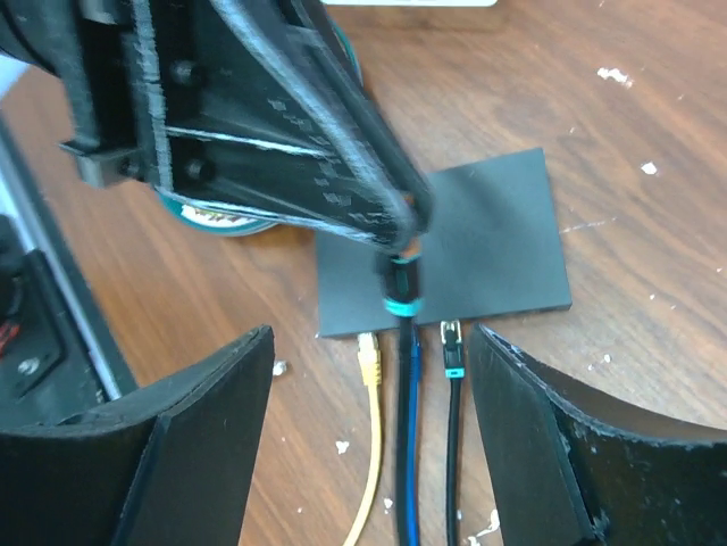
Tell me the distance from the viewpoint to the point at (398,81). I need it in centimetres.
34.8 centimetres.
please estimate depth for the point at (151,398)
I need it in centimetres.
8.5 centimetres.
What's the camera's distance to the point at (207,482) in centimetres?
9.1 centimetres.
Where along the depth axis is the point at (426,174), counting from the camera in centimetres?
29.8 centimetres.
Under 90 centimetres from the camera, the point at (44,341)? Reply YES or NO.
YES.
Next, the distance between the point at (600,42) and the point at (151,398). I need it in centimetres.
34.5 centimetres.
